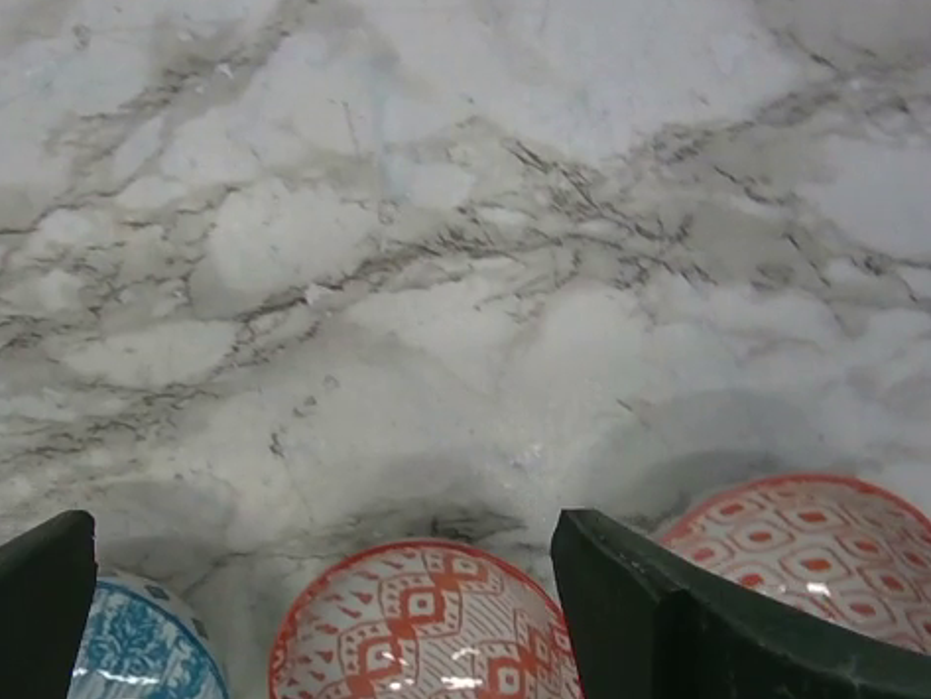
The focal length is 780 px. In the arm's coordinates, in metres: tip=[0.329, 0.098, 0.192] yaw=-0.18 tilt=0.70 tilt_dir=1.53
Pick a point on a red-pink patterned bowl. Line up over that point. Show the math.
Red-pink patterned bowl: at (835, 546)
Going straight down, the gripper lands at: (384, 389)
Gap right in the image: about 0.181 m
Gap up in the image: about -0.060 m
Image right, in the arm's axes = (cos(yaw), sin(yaw)) = (cos(-0.18), sin(-0.18)) = (0.984, -0.179)
Image up, in the arm's axes = (-sin(yaw), cos(yaw)) = (0.179, 0.984)
Move = gap right * image right + gap up * image up = 0.181 * (0.984, -0.179) + (-0.060) * (0.179, 0.984) = (0.167, -0.091) m
Target = tip + move = (0.329, 0.098) + (0.167, -0.091) = (0.496, 0.007) m
Distance to move = sqrt(0.167^2 + (-0.091)^2) = 0.190 m
Lined up before moving (within 0.02 m)? 0.190 >= 0.02, so no
